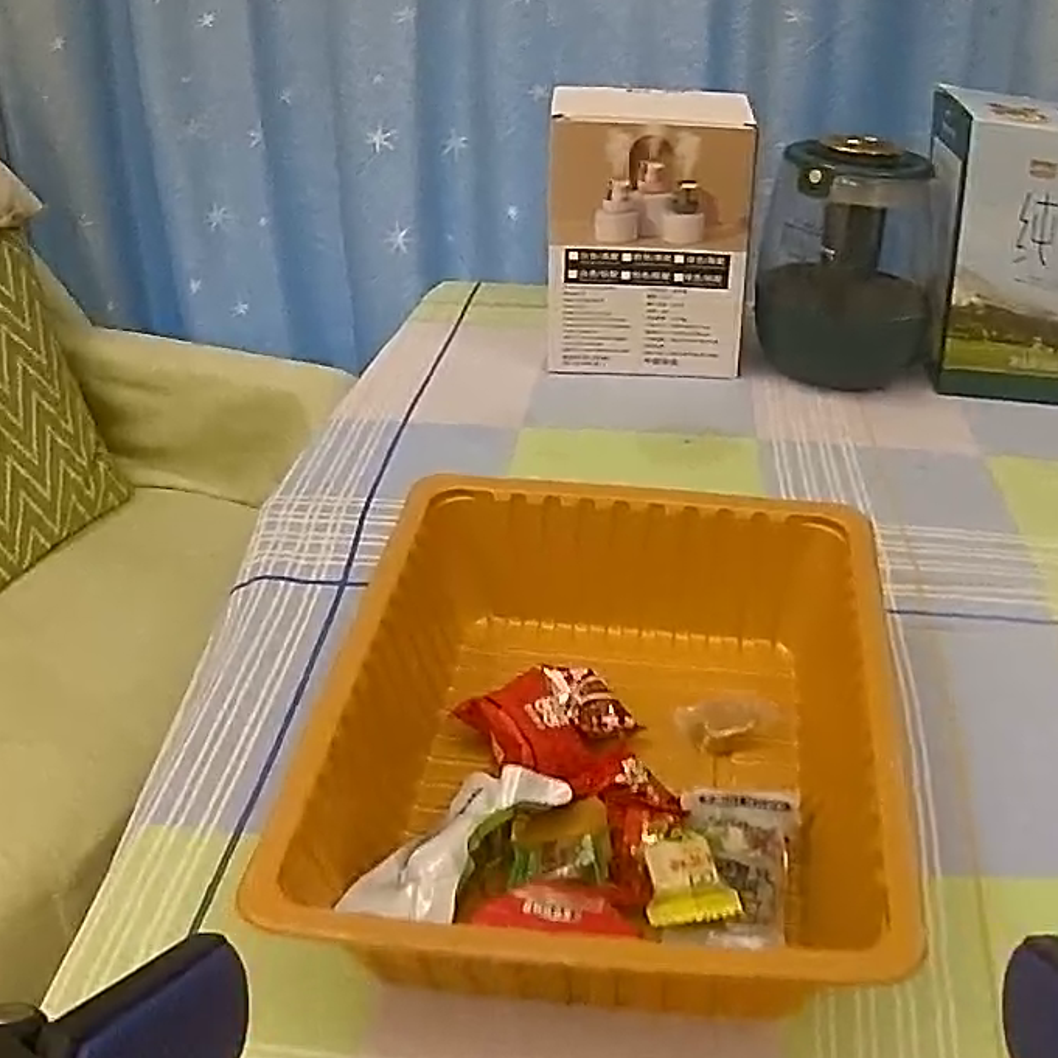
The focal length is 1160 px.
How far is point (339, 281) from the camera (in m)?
1.288
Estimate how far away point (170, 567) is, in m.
1.169
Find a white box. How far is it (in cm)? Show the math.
Location: (643, 167)
Opposite edges: (547, 228), (749, 235)
Span in the image = sqrt((749 - 547)^2 + (235 - 228)^2) = 202 px
Real span: about 13.3 cm
Depth = focal length * real span / span in the image = 1160 * 13.3 / 202 = 76.4 cm
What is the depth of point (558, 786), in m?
0.457
